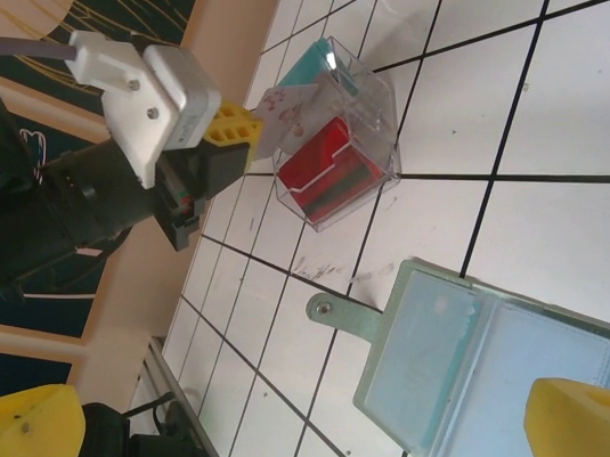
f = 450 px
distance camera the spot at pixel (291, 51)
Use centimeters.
60.8 cm
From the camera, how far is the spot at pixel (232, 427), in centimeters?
43.9 cm
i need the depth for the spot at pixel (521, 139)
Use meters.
0.258 m
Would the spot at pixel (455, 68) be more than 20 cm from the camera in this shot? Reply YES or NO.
YES
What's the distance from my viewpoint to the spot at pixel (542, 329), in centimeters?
21.0 cm
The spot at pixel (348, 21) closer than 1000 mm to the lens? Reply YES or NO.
YES
